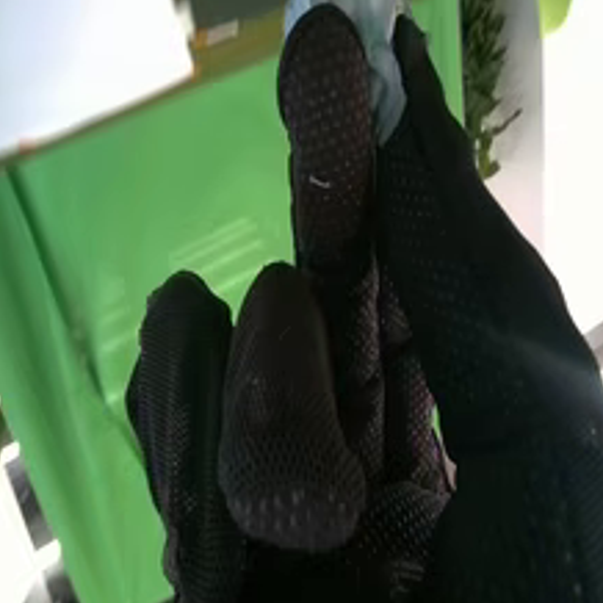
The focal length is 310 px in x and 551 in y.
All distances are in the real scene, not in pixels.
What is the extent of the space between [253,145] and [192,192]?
24.7cm

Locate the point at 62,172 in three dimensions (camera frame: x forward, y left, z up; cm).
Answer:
(105.8, 81.2, 24.6)

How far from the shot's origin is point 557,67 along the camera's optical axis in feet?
7.074

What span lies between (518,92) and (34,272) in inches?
117.53

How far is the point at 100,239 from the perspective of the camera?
111.7 cm

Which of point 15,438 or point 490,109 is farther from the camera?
point 490,109

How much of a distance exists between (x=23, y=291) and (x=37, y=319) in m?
0.065

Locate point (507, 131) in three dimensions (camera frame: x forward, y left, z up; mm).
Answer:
(2467, -1651, 767)

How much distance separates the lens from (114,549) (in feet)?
4.126

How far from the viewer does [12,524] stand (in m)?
2.717

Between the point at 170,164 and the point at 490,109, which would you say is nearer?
the point at 170,164

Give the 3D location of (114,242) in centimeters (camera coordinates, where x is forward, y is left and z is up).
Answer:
(113.0, 67.6, 12.1)

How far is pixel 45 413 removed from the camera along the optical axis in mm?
1135

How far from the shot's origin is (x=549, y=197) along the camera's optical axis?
2379 millimetres

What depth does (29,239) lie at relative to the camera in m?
1.073

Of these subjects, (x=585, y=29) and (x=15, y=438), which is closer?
(x=15, y=438)

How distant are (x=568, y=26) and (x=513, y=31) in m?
0.318

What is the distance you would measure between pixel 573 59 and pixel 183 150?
260.4 centimetres

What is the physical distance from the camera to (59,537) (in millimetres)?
1184

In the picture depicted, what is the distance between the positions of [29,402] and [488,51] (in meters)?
3.050

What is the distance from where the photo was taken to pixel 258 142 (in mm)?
1186
